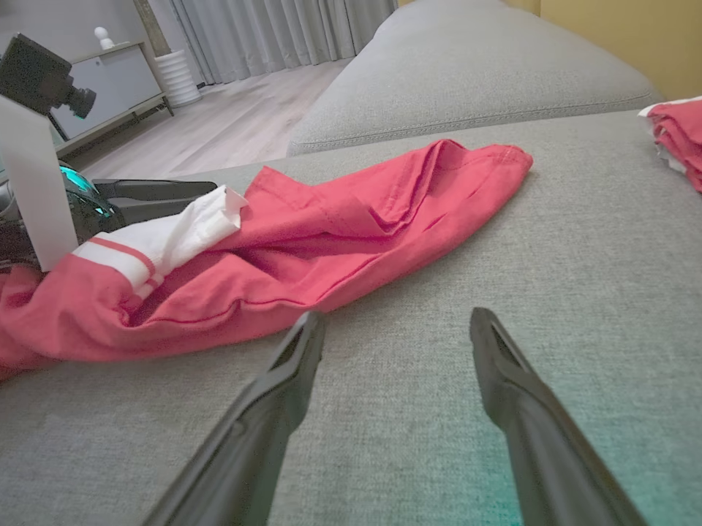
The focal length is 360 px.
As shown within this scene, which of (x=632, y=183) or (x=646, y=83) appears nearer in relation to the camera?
(x=632, y=183)

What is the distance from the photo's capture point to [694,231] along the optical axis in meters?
0.15

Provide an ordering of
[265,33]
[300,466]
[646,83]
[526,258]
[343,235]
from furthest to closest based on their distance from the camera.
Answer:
1. [265,33]
2. [646,83]
3. [343,235]
4. [526,258]
5. [300,466]

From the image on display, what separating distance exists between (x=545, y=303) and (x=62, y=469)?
0.20 meters

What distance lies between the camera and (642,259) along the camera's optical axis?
14.3cm

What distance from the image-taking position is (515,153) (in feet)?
0.70

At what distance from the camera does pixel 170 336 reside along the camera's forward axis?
152 millimetres

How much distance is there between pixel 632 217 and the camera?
165mm

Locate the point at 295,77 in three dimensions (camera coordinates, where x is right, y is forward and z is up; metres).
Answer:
(-0.431, 3.050, 1.483)

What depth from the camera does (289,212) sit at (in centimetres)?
19.0

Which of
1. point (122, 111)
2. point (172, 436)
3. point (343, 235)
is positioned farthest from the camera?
point (122, 111)

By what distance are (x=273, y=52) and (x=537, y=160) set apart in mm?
3787

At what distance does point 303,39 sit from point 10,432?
3781 millimetres

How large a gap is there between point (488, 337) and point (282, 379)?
0.168 feet

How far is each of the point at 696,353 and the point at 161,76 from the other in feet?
11.05

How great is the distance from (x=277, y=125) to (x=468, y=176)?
195.2 cm

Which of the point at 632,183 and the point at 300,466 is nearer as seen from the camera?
the point at 300,466

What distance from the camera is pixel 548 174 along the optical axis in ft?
0.71

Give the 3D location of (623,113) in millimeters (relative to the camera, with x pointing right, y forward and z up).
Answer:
(235, 292, 131)

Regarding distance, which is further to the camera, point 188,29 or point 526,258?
point 188,29

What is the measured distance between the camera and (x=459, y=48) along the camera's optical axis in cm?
66.0

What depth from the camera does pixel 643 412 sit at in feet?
0.32

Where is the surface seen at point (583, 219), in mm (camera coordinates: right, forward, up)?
(117, 172, 23)
